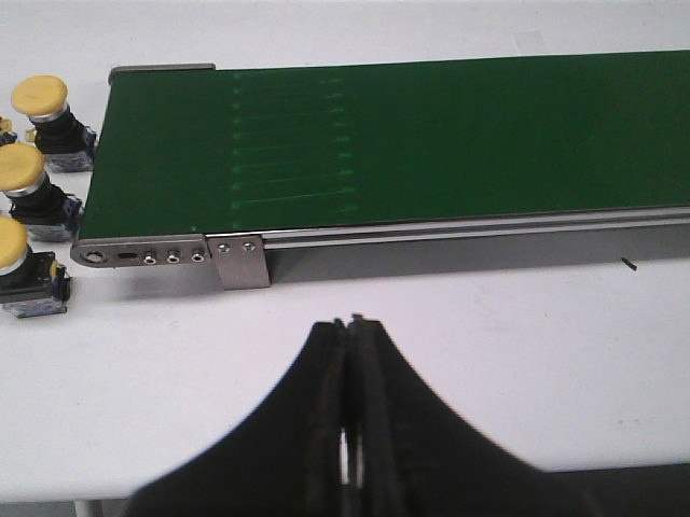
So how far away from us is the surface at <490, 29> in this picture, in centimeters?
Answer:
55.3 cm
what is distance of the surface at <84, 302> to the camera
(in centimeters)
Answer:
37.6 cm
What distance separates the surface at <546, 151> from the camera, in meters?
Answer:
0.370 m
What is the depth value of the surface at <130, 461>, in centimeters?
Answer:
32.1 cm
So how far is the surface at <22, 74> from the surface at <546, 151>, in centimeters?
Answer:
46.7 cm
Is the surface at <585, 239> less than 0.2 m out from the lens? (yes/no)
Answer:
No
